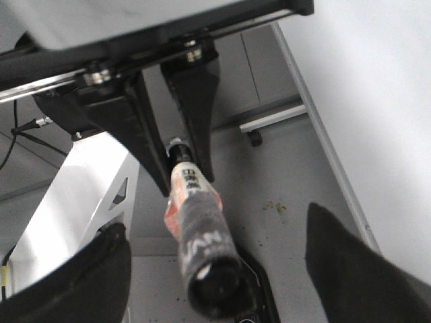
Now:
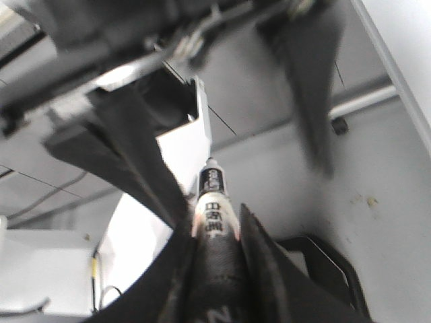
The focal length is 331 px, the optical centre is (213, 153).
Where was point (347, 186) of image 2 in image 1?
[260, 193]
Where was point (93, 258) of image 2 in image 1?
[5, 266]
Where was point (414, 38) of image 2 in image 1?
[322, 66]
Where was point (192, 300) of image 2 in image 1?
on the gripper
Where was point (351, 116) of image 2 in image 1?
[265, 129]
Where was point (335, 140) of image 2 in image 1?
[250, 151]
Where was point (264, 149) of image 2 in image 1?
hidden
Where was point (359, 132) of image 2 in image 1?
[272, 145]
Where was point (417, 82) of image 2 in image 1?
[322, 103]
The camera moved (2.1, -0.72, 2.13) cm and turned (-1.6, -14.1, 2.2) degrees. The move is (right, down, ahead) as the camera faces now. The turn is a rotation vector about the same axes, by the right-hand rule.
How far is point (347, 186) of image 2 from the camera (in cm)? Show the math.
In image 1: (260, 193)
Lens distortion: small
With the camera's turn undone = (260, 193) rotated by (1.6, 14.1, -2.2) degrees = (349, 182)
Disparity in y = 182 - 186 = -4 px, too small to triangulate
Depth by eye ≈ 112.2 cm
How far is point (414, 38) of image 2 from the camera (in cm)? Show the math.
In image 1: (322, 66)
Lens distortion: small
With the camera's turn undone = (322, 66) rotated by (1.6, 14.1, -2.2) degrees = (420, 38)
Disparity in x = 420 - 414 = 6 px, too small to triangulate
Depth by eye ≈ 39.9 cm
